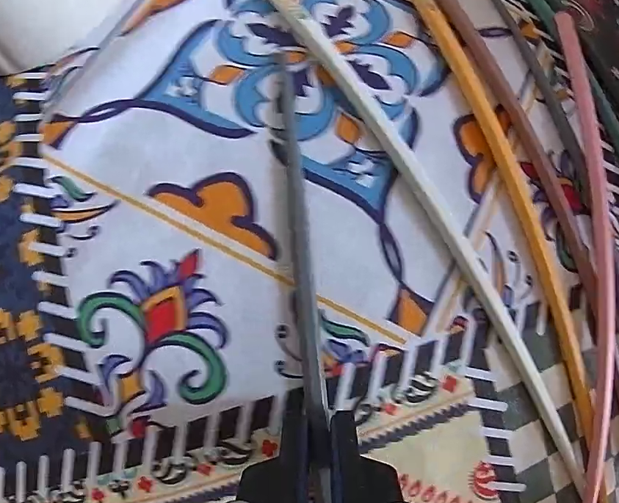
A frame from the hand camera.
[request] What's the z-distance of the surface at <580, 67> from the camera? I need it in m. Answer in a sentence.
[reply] The surface at <580, 67> lies at roughly 0.145 metres from the camera.
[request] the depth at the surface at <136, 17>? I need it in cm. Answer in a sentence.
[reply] The range from the camera to the surface at <136, 17> is 14.3 centimetres.
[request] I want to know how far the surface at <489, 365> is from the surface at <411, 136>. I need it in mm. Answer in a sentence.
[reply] The vector from the surface at <489, 365> to the surface at <411, 136> has a length of 78 millimetres.
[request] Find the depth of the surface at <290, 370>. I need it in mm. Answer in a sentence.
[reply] In this image, the depth of the surface at <290, 370> is roughly 126 millimetres.
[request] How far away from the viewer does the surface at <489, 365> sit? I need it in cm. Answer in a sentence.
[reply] In this image, the depth of the surface at <489, 365> is roughly 13.1 centimetres.
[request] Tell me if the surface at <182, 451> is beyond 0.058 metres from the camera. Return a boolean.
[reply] true
